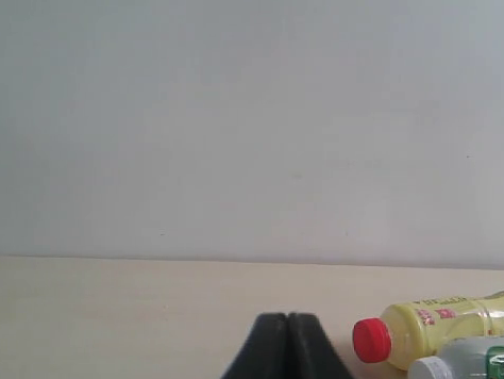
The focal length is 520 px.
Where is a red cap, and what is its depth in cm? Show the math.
Position in the image: (371, 342)
Opposite edges: (372, 318), (372, 362)
Size in the image = 362 - 318 = 44 px
Physical size ~ 4.0 cm
Distance from the camera = focal length * physical size / size in the image = 520 * 4.0 / 44 = 47.3 cm
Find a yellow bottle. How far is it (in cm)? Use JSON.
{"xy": [409, 331], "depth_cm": 48.9}
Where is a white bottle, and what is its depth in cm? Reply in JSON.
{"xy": [475, 374], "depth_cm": 43.6}
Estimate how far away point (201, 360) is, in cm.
50.0
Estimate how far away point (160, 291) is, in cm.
61.9
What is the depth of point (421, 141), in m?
0.704
